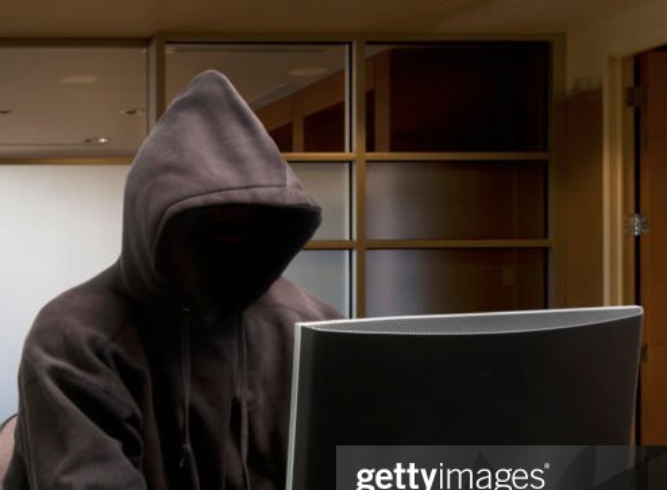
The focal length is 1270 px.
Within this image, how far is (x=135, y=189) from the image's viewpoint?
1939 mm

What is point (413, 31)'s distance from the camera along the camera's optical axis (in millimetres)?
7385

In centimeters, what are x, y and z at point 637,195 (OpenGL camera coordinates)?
(162, 26, -704)

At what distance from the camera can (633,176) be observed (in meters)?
7.06

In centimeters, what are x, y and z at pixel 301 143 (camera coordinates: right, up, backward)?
(-19, 58, -734)

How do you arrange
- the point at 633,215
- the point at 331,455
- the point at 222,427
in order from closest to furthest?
the point at 331,455 → the point at 222,427 → the point at 633,215

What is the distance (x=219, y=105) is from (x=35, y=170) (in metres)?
5.56

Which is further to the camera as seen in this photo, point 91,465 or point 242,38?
point 242,38

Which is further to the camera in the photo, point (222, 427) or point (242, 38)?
point (242, 38)

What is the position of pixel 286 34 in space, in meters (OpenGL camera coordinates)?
(-0.27, 1.20, -7.32)

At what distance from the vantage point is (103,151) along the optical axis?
24.3 ft

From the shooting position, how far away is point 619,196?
711 cm

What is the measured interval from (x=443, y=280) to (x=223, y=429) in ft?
18.4

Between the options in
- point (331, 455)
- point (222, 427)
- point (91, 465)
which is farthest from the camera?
point (222, 427)

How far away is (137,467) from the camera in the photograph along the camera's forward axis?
1.79 metres

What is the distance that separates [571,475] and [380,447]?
0.22 meters

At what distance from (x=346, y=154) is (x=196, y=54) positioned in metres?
1.03

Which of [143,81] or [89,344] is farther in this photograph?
[143,81]

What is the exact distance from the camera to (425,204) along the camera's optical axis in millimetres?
7447

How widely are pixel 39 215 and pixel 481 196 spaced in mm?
2580

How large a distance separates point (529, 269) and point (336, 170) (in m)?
1.29

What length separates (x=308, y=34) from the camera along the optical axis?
7.33 meters

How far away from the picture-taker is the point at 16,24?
6897 millimetres
